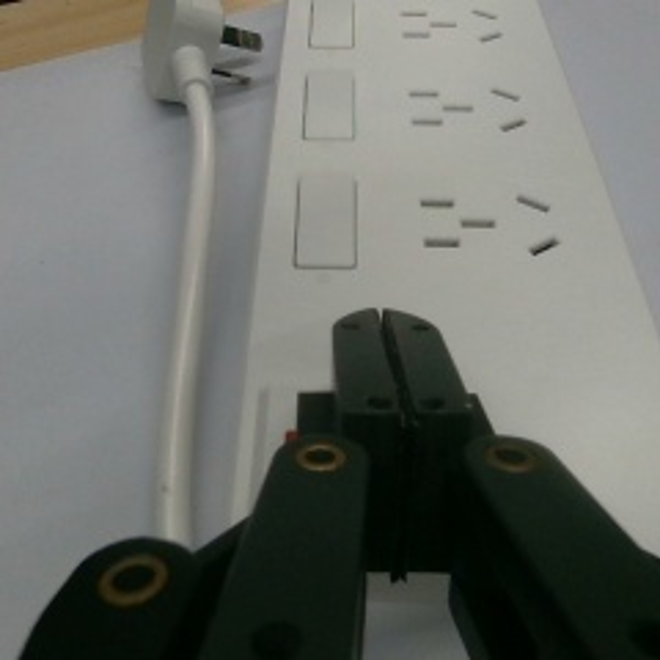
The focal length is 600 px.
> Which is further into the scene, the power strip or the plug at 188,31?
the plug
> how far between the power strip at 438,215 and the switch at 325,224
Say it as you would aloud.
three centimetres
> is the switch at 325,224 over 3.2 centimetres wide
no
